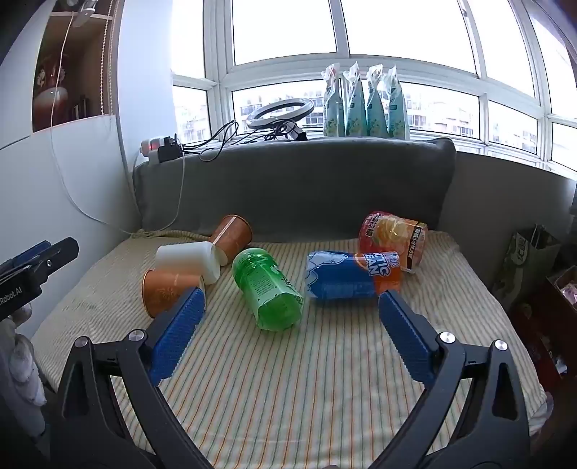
Work out how far point x=320, y=393 is from the camera's viewpoint. Report lengths in cm.

I'd estimate 17.2 centimeters.

Is it point x=375, y=213 or point x=361, y=368 that's farther from the camera?

Point x=375, y=213, I'd say.

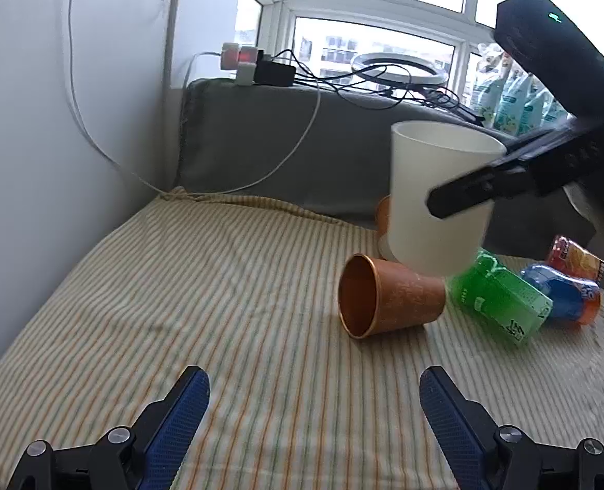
Work out how far point x=259, y=472 is from the camera's viewpoint. Report lengths in cm.

I'd estimate 15.6 centimeters.

Is it point x=504, y=42 or point x=298, y=413 that's farther from the camera?

Point x=298, y=413, I'd say.

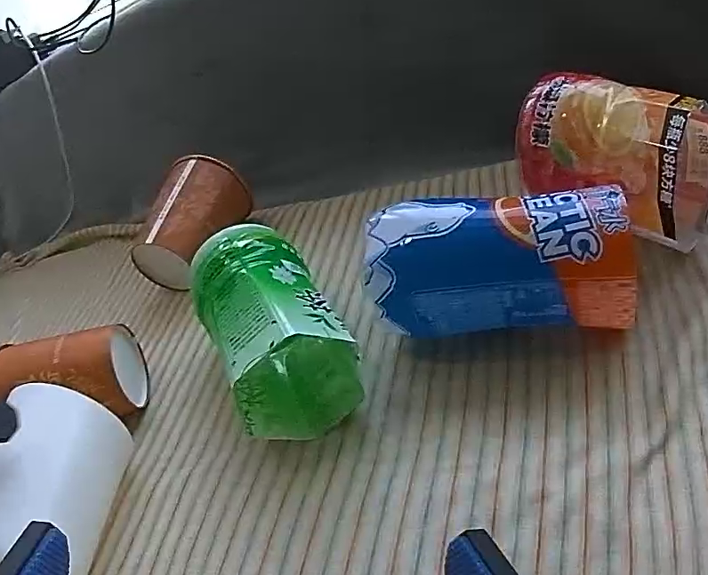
Work out how far point x=100, y=468 is from the camera's viewpoint. Report lengths in cm.

I'd estimate 22.9 centimeters.

Is it point x=636, y=528 or point x=317, y=522 that's farther from the camera?

Point x=317, y=522, I'd say.

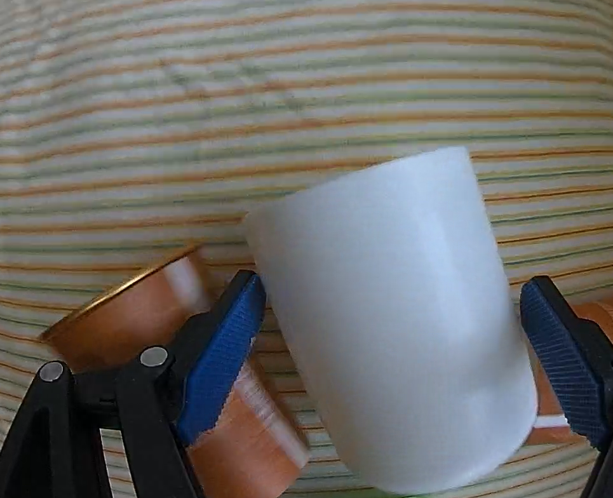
Work out how far point x=385, y=35 is from the camera's viewpoint. Report lengths in cm.

I'd estimate 15.3 centimeters.

Is it point x=403, y=335 or point x=385, y=56 that's farther from the camera?

Point x=385, y=56, I'd say.

